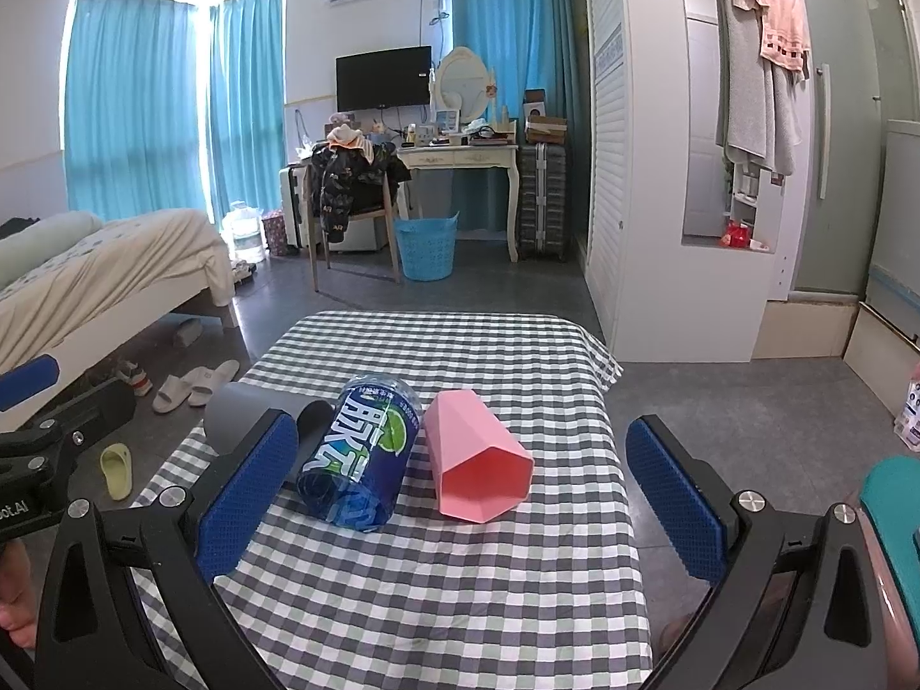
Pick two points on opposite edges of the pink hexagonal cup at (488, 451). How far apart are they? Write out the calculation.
Real span ≈ 6.0 cm
Edges: (430, 462), (522, 446)
Apparent span = √((522 − 430)² + (462 − 446)²) = 93 px
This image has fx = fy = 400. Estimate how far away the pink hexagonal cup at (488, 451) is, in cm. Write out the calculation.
Distance from the camera = focal length × real span ÷ apparent span = 400 × 6.0 ÷ 93 = 25.8 cm
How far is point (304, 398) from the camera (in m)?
0.273
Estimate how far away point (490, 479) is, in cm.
25.4
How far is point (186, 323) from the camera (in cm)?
154.6
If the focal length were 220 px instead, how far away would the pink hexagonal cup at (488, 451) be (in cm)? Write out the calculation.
Distance from the camera = focal length × real span ÷ apparent span = 220 × 6.0 ÷ 93 = 14.2 cm
